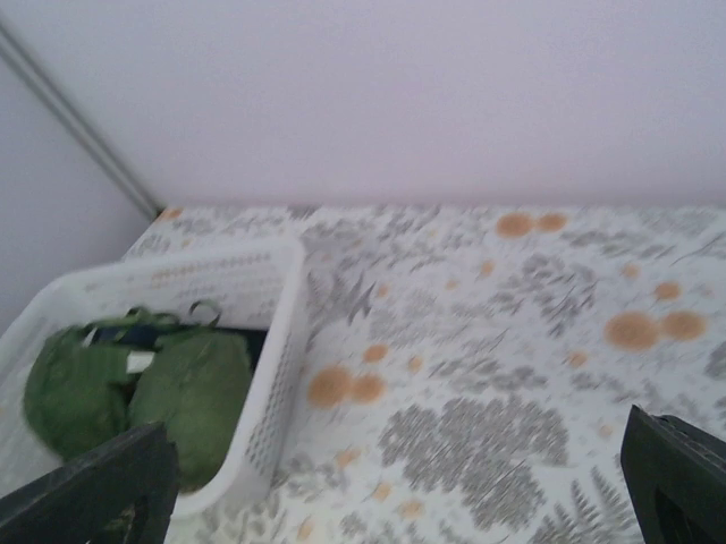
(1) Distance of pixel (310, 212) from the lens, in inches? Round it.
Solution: 27 in
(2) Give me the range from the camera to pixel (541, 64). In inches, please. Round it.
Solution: 17 in
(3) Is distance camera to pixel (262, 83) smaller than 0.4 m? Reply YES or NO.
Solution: NO
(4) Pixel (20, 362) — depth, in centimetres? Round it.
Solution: 55 cm
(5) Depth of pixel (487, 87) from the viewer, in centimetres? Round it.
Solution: 47 cm
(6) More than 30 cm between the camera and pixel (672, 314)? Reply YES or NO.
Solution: YES
